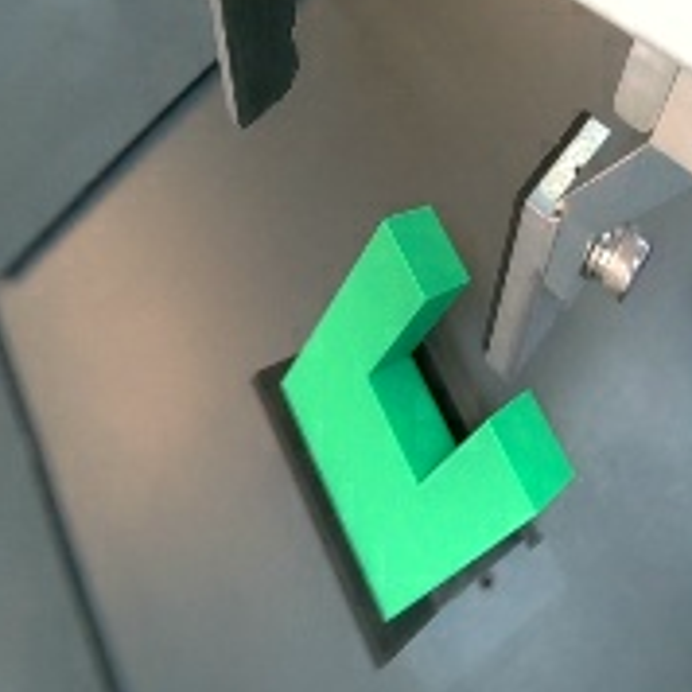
Checking the spot at pixel (122, 682) against the spot at pixel (635, 499), the one with less depth is the spot at pixel (635, 499).
The distance between the lens and the spot at pixel (309, 441) is 29.9 cm.
The camera's distance to the spot at pixel (157, 126) comes out to 37.6 cm.
The spot at pixel (68, 635) lies at roughly 34.0 cm from the camera.
Relative to the camera, the spot at pixel (472, 289) sits at a depth of 31.9 cm.
